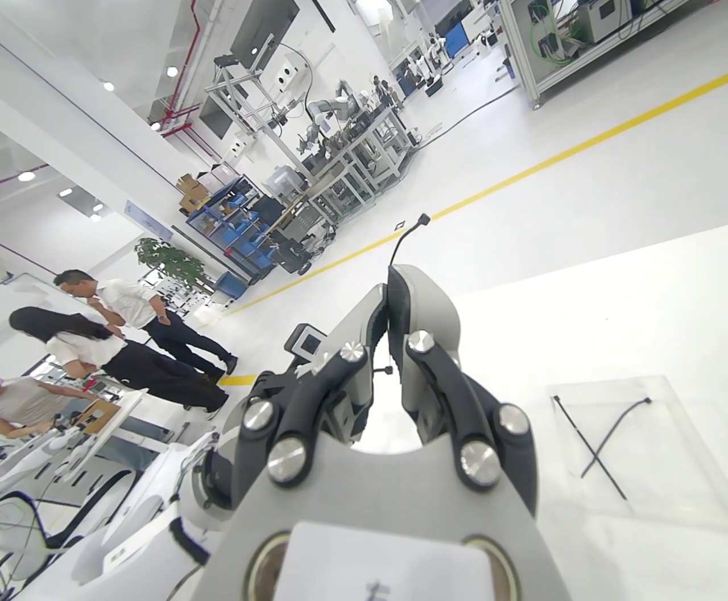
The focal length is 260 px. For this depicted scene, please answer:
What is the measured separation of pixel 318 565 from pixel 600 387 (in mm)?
336

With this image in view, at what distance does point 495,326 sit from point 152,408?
4.821 metres

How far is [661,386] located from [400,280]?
0.306m

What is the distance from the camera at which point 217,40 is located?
4.838 metres

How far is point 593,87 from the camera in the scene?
6.931 ft

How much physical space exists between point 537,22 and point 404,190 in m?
1.876

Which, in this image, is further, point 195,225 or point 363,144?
point 195,225

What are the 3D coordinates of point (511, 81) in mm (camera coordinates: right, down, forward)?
(1690, -2700, 3419)

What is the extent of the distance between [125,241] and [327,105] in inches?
185.36

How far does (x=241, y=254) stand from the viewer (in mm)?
4717

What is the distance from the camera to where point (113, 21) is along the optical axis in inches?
148.30

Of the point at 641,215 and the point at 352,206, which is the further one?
the point at 352,206

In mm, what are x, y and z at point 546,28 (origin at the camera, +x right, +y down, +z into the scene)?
(1349, -2122, 2127)

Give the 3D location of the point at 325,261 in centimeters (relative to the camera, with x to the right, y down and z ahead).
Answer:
(-82.0, -26.7, 345.8)

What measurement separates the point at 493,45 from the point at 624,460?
644.4 cm

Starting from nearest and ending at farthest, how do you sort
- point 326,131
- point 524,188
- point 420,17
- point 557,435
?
point 557,435, point 524,188, point 326,131, point 420,17

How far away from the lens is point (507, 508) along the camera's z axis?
0.164 ft

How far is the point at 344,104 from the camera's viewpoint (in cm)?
336.3

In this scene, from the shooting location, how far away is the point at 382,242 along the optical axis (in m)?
2.706

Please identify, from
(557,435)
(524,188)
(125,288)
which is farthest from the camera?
(125,288)

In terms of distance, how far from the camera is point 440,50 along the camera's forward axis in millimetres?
5162

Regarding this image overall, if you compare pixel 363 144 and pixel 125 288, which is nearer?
pixel 125 288

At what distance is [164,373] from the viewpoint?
230.3 centimetres
